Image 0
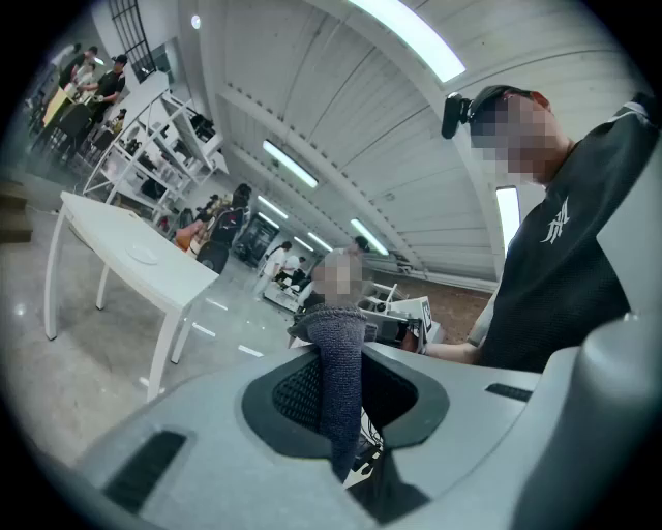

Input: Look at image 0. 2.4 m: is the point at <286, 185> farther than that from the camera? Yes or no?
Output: yes
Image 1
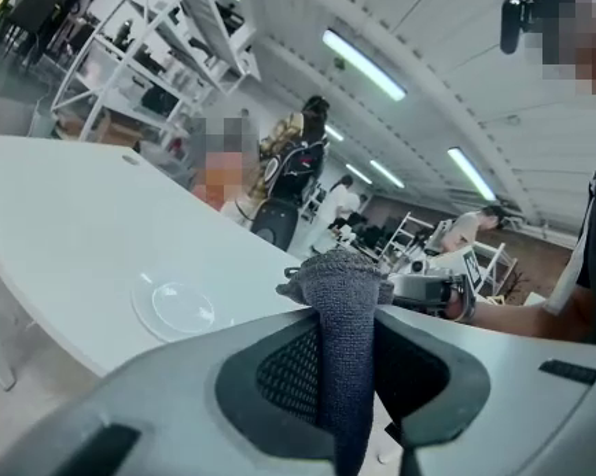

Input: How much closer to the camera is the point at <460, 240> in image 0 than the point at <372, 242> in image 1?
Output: 2.90 m
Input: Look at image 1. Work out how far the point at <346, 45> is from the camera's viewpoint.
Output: 1.72 m
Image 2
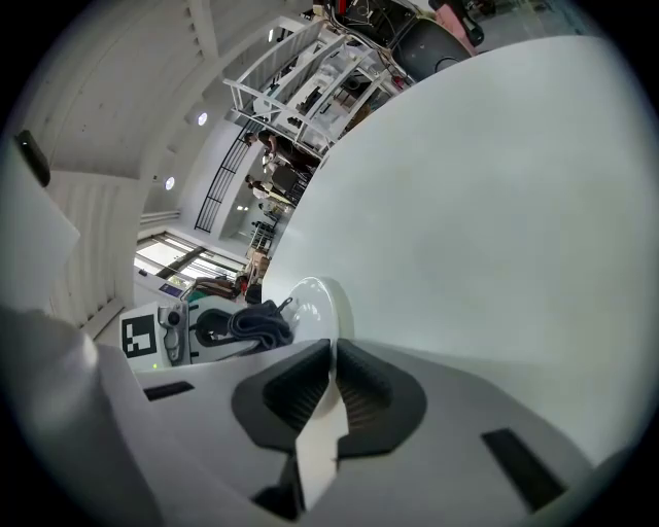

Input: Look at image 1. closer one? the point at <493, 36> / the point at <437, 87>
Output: the point at <493, 36>
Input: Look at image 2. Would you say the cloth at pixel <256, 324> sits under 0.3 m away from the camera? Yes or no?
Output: yes
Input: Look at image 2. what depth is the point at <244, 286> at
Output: 2.75 m
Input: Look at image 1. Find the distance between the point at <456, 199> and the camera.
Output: 3.95 m
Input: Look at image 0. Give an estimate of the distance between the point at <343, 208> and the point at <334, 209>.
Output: 0.41 m
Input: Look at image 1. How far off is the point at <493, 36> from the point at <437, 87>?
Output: 0.95 m
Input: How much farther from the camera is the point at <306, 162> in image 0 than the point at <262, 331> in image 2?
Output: 2.68 m
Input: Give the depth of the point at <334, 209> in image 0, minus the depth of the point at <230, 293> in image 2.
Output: 1.36 m
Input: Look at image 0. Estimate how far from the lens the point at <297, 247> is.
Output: 5.75 m
